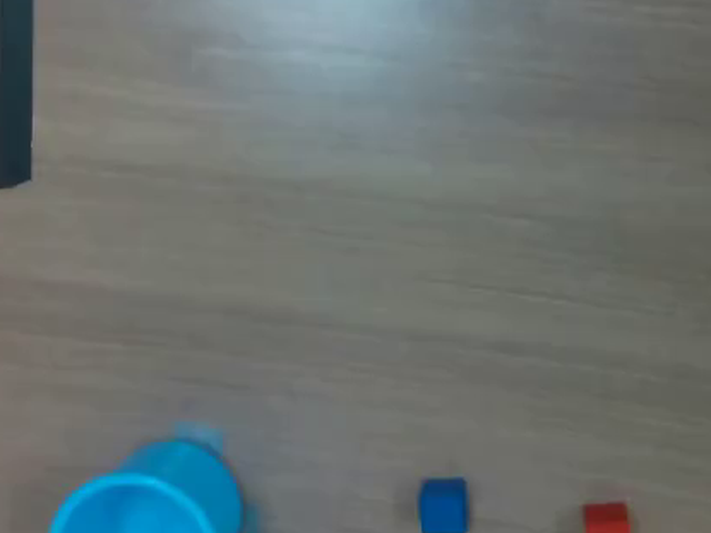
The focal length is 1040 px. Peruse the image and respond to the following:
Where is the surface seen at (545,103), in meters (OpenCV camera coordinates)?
(0.106, -0.091, 0.577)

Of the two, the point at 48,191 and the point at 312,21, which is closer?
the point at 312,21

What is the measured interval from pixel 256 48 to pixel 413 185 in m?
0.12

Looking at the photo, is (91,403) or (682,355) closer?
(682,355)

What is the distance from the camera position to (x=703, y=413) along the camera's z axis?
1.972 feet

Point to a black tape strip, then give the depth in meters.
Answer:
(12, 50), 0.619 meters

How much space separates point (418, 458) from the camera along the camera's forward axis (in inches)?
25.03

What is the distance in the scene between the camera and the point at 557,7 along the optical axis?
56.5cm

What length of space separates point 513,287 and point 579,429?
0.310ft

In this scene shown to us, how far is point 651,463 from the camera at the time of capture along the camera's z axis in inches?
24.12

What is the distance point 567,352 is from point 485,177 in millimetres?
114

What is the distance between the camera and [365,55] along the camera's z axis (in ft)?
1.93

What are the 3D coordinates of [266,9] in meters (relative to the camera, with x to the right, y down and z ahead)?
(-0.050, -0.145, 0.591)

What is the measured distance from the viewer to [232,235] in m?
0.62

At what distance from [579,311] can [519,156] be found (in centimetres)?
9.6

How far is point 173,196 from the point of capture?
624 mm

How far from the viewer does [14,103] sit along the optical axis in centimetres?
62.6
